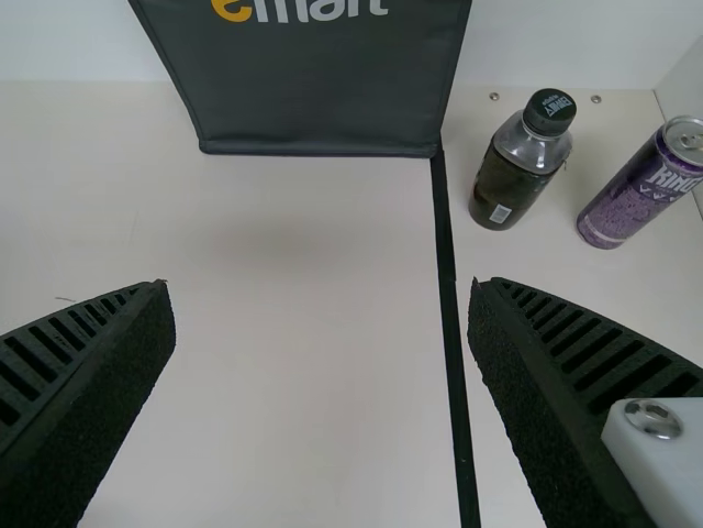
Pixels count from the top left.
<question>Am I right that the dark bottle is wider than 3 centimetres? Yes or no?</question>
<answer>Yes.</answer>
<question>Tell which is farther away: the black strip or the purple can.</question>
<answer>The black strip.</answer>
